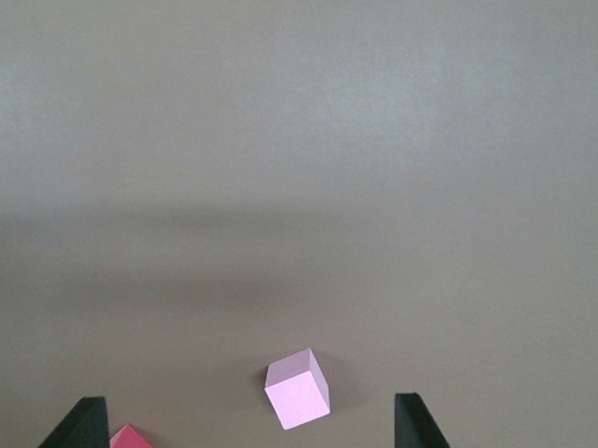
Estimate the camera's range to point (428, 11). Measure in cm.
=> 56.2 centimeters
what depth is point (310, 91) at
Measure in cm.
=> 57.8 centimeters
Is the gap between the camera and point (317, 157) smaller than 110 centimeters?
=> yes
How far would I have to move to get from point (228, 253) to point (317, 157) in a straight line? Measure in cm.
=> 16.3 centimeters
